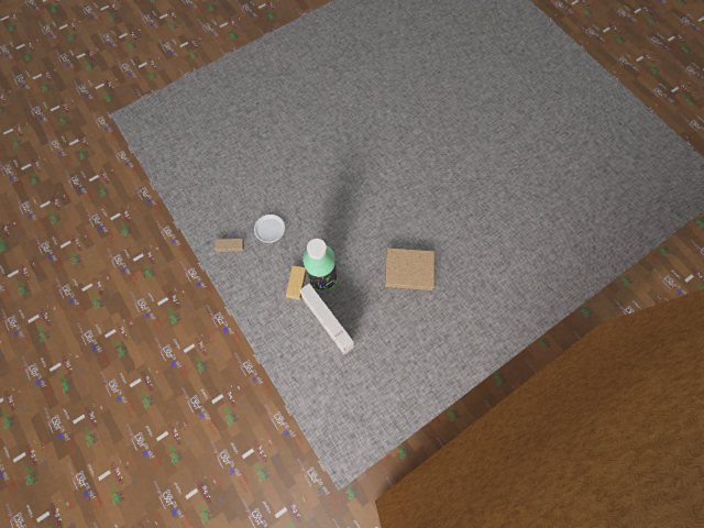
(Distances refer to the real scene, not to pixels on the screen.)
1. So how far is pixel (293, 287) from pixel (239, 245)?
14 centimeters.
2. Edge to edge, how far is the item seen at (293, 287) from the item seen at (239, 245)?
11 centimeters.
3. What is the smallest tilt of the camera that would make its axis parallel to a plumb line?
19°.
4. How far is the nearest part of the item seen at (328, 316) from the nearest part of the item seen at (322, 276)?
1 centimeter.
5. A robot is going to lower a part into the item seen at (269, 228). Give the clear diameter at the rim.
6 centimeters.
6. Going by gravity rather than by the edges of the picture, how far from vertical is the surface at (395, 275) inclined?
90°.
